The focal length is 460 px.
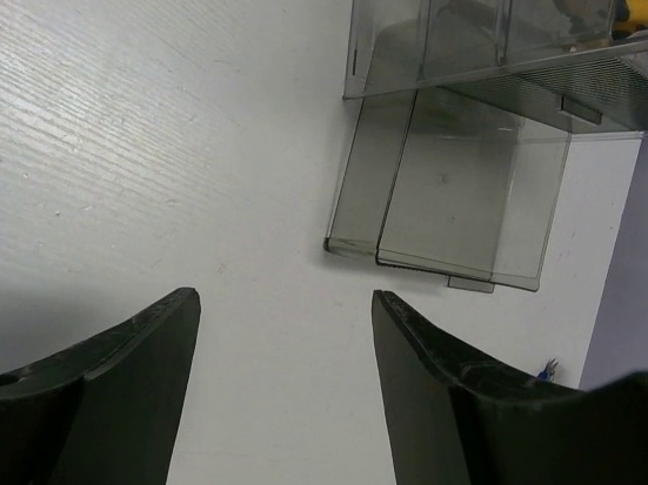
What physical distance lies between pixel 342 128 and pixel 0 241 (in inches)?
8.50

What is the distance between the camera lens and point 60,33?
0.660 ft

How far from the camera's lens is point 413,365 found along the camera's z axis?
0.09 m

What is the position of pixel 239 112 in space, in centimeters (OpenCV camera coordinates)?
(-4.9, -7.6, 26.6)

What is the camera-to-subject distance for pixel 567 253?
1.999 feet

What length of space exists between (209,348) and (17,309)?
0.10 m

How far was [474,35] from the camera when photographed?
24.9 centimetres

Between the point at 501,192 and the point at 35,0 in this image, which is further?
the point at 501,192

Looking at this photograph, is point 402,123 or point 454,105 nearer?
point 402,123

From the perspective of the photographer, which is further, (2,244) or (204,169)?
(204,169)

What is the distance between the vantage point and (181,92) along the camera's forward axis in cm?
24.2

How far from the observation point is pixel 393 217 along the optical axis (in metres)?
0.37

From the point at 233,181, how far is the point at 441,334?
0.629 ft

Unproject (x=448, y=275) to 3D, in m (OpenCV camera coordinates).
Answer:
(0.110, 0.029, 0.416)

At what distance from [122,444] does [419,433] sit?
0.06m

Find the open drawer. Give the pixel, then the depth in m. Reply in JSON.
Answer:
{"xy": [452, 204], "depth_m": 0.420}

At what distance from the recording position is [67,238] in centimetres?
21.2

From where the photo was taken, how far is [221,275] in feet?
0.89
